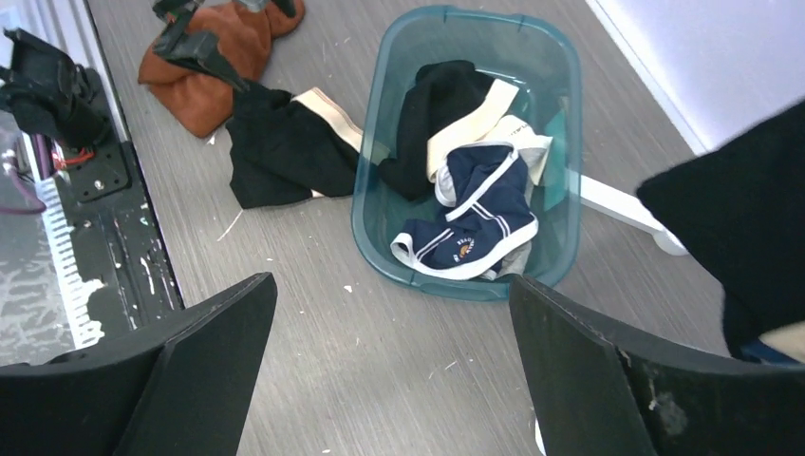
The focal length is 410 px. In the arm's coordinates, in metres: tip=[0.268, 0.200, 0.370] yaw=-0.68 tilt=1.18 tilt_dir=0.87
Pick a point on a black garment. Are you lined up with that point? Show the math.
Black garment: at (725, 199)
Where the gripper would land if lowered straight down: (379, 337)
Error right in the picture ≈ 0.168 m
Error up in the picture ≈ 0.047 m
Picture right, in the arm's axes = (cos(yaw), sin(yaw)) = (cos(-0.68), sin(-0.68)) = (0.778, -0.629)
Picture up, in the arm's axes = (-sin(yaw), cos(yaw)) = (0.629, 0.778)
Move = error right * picture right + error up * picture up = 0.168 * (0.778, -0.629) + 0.047 * (0.629, 0.778) = (0.160, -0.069) m
New position = tip + move = (0.268, 0.200) + (0.160, -0.069) = (0.428, 0.131) m
Distance to move = sqrt(0.160^2 + (-0.069)^2) = 0.174 m
Lined up (within 0.02 m)? 0.174 >= 0.02, so no
